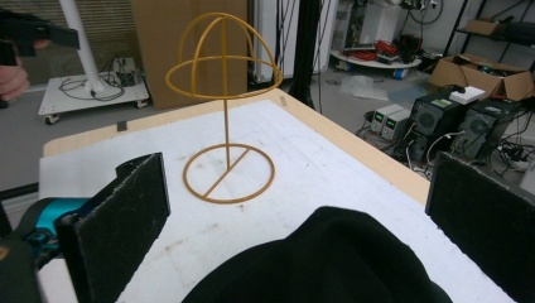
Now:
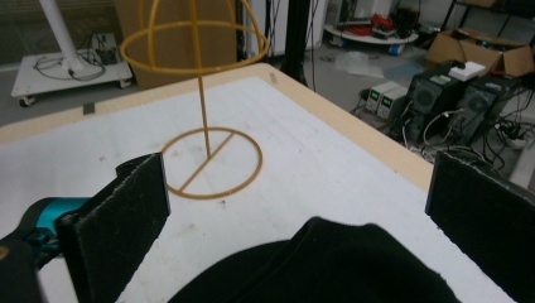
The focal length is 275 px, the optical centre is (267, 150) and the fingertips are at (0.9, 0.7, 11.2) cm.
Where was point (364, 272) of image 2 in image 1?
[352, 241]
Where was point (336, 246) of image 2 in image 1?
[332, 221]
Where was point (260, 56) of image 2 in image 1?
[275, 85]
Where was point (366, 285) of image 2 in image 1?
[355, 252]
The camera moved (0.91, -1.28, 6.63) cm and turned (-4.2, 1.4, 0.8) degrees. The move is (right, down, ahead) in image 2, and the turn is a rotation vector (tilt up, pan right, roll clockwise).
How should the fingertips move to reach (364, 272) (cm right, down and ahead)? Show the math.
Match in image 1: (352, 241)
Lens distortion: small
Corrected for the turn = (352, 241) rotated by (4.2, -1.4, -0.8) degrees = (344, 217)
Parallax in y = 217 − 272 = -55 px
Pixels from centre = 217 − 150 = 67 px
Depth = (focal length × move down − pixels from centre × move ahead) / parallax = (275 × (-1.28) − 67 × 6.63) / (-55) = (-352 − 444.21) / (-55) = -796.21 / (-55) = 14.5 cm
Right of the camera = (x − centre x) × depth / focal length = (364 − 267) × 14.5 / 275 = 5.1 cm
Down from the camera = (y − centre y) × depth / focal length = (272 − 150) × 14.5 / 275 = 6.4 cm
Offset = (right, down, depth) − fingertips = (5.1, 6.4, 14.5) − (0.9, 0.7, 11.2) = (4.2, 5.7, 3.3) cm
Is that point where the fingertips would close? no
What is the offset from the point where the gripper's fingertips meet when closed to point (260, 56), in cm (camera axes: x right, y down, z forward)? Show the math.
Match in image 1: (275, 85)
Lens distortion: small
Corrected for the turn = (275, 85) rotated by (4.2, -1.4, -0.8) degrees = (267, 63)
Parallax in x = 267 − 260 = 7 px, too small to triangulate
Depth by eye ≈ 28.4 cm
Right of the camera = (x − centre x) × depth / focal length = (260 − 267) × 28.4 / 275 = -0.7 cm
Down from the camera = (y − centre y) × depth / focal length = (56 − 150) × 28.4 / 275 = -9.7 cm
Offset = (right, down, depth) − fingertips = (-0.7, -9.7, 28.4) − (0.9, 0.7, 11.2) = (-1.6, -10.4, 17.2) cm
Is that point where the fingertips would close? no
